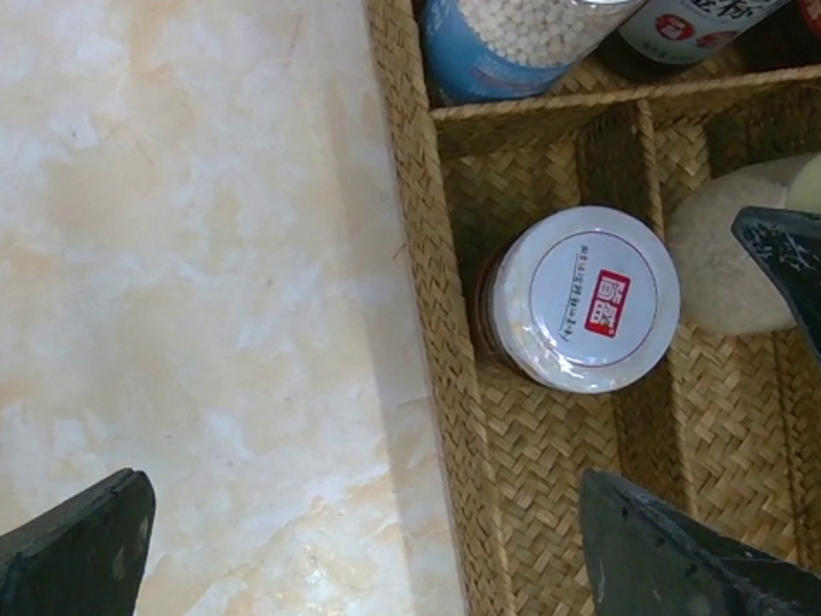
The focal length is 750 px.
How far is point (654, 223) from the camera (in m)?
0.283
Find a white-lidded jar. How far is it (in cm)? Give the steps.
Pixel: (576, 297)
Opposite edges: (498, 256), (670, 342)
Size in the image = sqrt((670 - 498)^2 + (342 - 256)^2) = 192 px
Actual size ≈ 6.4 cm
Distance from the camera = focal length * actual size / size in the image = 750 * 6.4 / 192 = 25.0 cm
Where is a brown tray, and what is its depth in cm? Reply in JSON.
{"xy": [723, 433], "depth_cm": 35.5}
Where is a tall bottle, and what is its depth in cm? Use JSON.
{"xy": [697, 21], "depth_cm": 27.9}
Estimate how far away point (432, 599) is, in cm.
34.3
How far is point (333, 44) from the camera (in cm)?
32.7
